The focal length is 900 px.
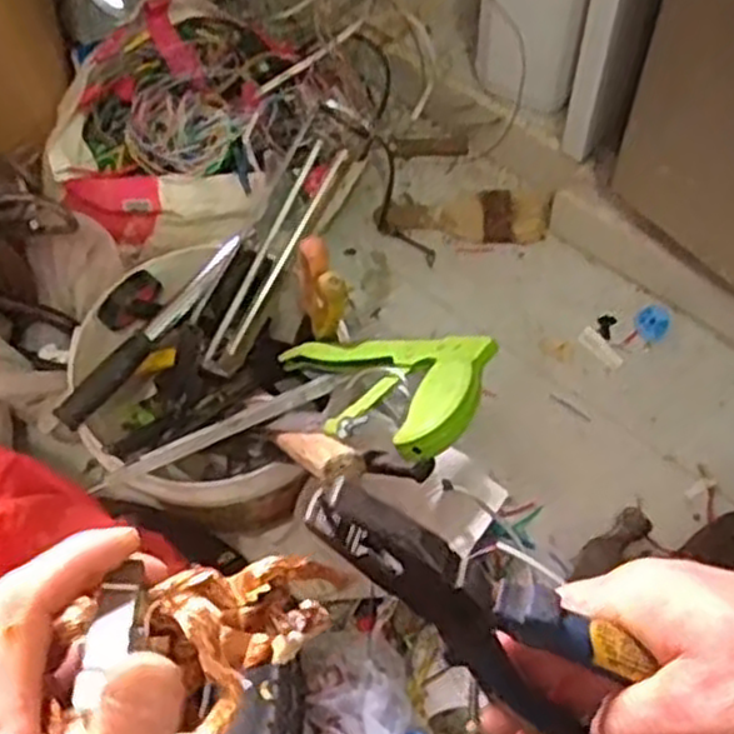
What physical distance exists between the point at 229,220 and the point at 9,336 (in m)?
0.24

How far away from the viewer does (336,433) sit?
597 millimetres

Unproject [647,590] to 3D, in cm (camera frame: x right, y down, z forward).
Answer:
(9.5, 7.6, 29.9)

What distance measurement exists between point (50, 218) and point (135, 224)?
0.298ft

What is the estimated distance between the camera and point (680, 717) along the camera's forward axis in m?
0.27

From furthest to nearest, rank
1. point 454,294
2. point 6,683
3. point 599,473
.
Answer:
point 454,294 > point 599,473 > point 6,683

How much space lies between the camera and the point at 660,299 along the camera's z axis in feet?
3.02

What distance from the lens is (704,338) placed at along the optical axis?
901mm

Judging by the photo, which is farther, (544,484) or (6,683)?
(544,484)

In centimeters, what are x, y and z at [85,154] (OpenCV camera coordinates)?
(-26.5, -19.9, 87.6)

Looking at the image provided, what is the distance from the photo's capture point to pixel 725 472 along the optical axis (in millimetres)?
844

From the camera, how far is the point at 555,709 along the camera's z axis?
0.35 meters

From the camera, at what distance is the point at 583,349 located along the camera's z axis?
0.91 metres

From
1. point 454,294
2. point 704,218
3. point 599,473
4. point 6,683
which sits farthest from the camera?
point 454,294

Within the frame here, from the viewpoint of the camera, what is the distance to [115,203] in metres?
0.83

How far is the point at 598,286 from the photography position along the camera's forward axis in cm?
94.3

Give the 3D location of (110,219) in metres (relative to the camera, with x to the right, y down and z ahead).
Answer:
(-0.234, -0.133, 0.841)

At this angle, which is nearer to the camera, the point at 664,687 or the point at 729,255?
the point at 664,687

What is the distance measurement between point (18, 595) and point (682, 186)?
0.65 meters

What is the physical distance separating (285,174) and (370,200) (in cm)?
22.3

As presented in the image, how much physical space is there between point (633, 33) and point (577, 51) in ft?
0.25

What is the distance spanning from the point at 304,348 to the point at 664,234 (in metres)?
0.35

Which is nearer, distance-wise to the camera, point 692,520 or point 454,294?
point 692,520
